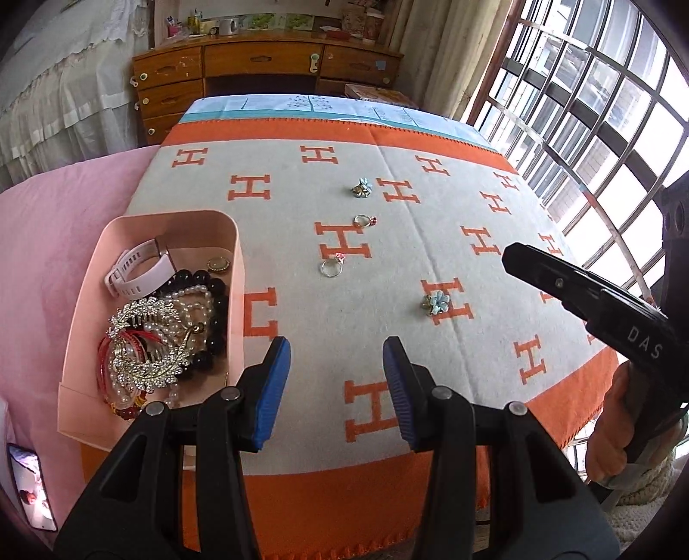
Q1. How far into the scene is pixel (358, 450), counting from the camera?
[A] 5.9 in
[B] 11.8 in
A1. [A] 5.9 in

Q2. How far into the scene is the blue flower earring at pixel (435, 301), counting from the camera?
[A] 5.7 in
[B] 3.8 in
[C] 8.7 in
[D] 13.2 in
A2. [C] 8.7 in

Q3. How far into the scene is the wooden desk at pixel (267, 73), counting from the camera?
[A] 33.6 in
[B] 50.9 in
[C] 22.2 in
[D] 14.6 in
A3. [A] 33.6 in

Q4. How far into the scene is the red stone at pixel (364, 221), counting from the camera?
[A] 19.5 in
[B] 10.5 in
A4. [B] 10.5 in

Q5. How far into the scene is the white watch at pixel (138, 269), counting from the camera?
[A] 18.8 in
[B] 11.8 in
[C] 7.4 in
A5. [C] 7.4 in

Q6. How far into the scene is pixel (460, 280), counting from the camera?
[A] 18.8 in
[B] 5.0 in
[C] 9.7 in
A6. [C] 9.7 in

